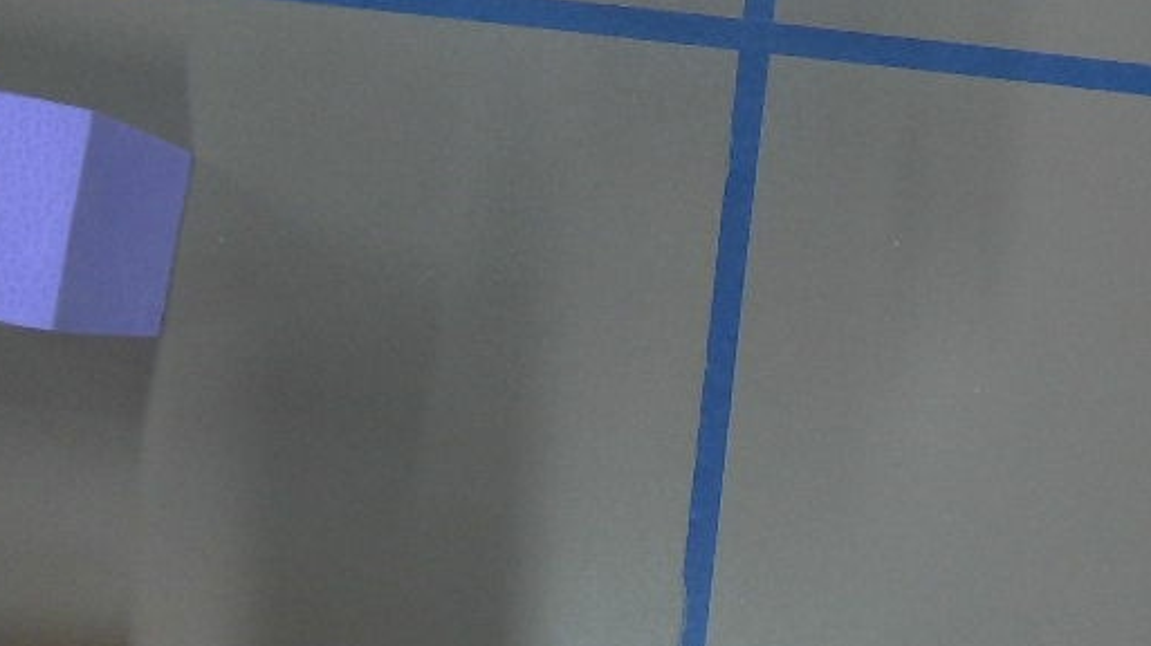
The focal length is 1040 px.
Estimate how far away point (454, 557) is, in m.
0.343
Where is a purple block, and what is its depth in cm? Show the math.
Position in the image: (75, 194)
Edges: (43, 327), (83, 111)
Size in pixels = √((83 - 43)² + (327 - 111)²) = 220 px
Physical size ≈ 5.9 cm
Depth = focal length × physical size / size in pixels = 1040 × 5.9 / 220 = 27.9 cm
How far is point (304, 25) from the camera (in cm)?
33.8
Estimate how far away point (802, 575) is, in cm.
34.6
